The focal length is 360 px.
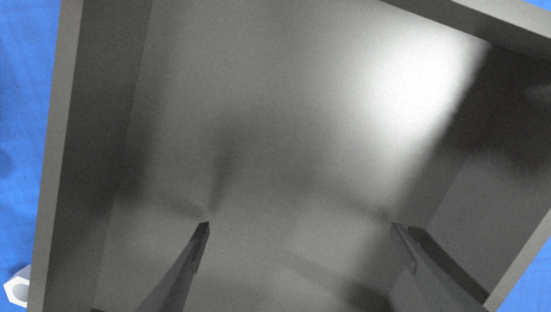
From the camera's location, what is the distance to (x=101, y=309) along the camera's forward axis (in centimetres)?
20.8

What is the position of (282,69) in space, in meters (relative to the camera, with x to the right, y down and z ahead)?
(0.003, -0.037, 0.158)

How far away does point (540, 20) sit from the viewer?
98 millimetres

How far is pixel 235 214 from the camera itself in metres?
0.184

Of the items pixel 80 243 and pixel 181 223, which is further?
pixel 181 223

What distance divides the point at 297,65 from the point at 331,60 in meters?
0.015

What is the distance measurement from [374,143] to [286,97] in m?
0.046

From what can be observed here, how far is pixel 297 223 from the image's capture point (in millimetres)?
184

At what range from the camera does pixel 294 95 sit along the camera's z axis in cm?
16.1

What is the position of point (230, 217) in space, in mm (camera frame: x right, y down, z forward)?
(-23, 31, 184)

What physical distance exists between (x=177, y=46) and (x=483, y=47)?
0.129m

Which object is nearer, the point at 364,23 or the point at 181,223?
the point at 364,23

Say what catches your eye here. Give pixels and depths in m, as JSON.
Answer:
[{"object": "bin", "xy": [292, 151], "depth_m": 0.171}, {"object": "nut", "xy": [17, 288], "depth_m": 0.200}]

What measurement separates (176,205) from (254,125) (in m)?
0.058

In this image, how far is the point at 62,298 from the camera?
0.509 ft

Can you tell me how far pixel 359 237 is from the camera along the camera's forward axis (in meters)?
0.186

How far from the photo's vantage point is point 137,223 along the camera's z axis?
7.37 inches
